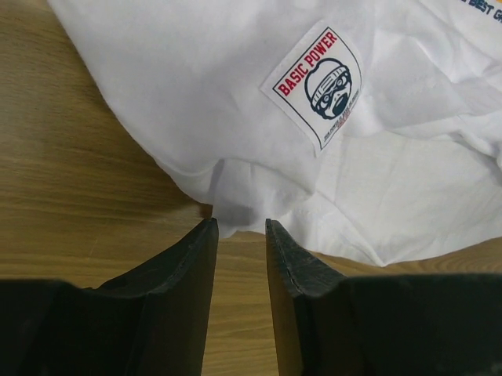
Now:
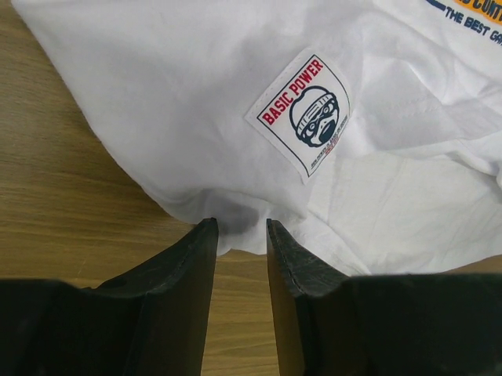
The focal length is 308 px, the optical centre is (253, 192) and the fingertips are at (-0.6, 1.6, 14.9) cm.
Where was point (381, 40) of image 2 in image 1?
[392, 15]
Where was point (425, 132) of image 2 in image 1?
[432, 108]
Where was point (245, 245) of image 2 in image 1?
[253, 226]
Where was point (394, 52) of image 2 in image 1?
[404, 28]
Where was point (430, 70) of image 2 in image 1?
[437, 47]
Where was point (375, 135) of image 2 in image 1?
[382, 113]
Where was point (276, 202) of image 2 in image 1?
[288, 175]
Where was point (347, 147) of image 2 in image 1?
[355, 126]
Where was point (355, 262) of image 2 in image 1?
[361, 242]
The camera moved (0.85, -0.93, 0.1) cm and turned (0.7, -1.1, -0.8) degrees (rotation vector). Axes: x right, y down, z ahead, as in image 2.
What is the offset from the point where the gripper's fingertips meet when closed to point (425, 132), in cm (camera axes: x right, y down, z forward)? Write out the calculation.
In image 1: (432, 108)
Lens distortion: small
With the camera's turn undone = (432, 108) rotated by (-0.7, 1.1, 0.8) degrees = (441, 114)
Parallax in y = 114 - 132 = -18 px
Pixels from centre = 114 - 192 = -78 px
Depth = (focal length * move down - pixels from centre * move ahead) / parallax = (308 * (-0.93) - (-78) * 0.1) / (-18) = (-286.44 - (-7.8)) / (-18) = -278.64 / (-18) = 15.5 cm
Right of the camera = (x - centre x) * depth / focal length = (425 - 253) * 15.5 / 308 = 8.7 cm
Down from the camera = (y - centre y) * depth / focal length = (132 - 192) * 15.5 / 308 = -3.0 cm
Offset = (right, down, depth) - fingertips = (8.7, -3.0, 15.5) - (-0.6, 1.6, 14.9) = (9.3, -4.6, 0.6) cm
If I closed now, would that point be between the fingertips? no
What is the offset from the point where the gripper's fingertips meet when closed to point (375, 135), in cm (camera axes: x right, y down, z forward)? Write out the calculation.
In image 1: (382, 113)
Lens distortion: small
With the camera's turn undone = (382, 113) rotated by (-0.7, 1.1, 0.8) degrees = (390, 118)
Parallax in y = 118 - 135 = -17 px
Pixels from centre = 118 - 192 = -74 px
Depth = (focal length * move down - pixels from centre * move ahead) / parallax = (308 * (-0.93) - (-74) * 0.1) / (-17) = (-286.44 - (-7.4)) / (-17) = -279.04 / (-17) = 16.4 cm
Right of the camera = (x - centre x) * depth / focal length = (375 - 253) * 16.4 / 308 = 6.5 cm
Down from the camera = (y - centre y) * depth / focal length = (135 - 192) * 16.4 / 308 = -3.0 cm
Offset = (right, down, depth) - fingertips = (6.5, -3.0, 16.4) - (-0.6, 1.6, 14.9) = (7.1, -4.6, 1.5) cm
If I closed now, would that point be between the fingertips? no
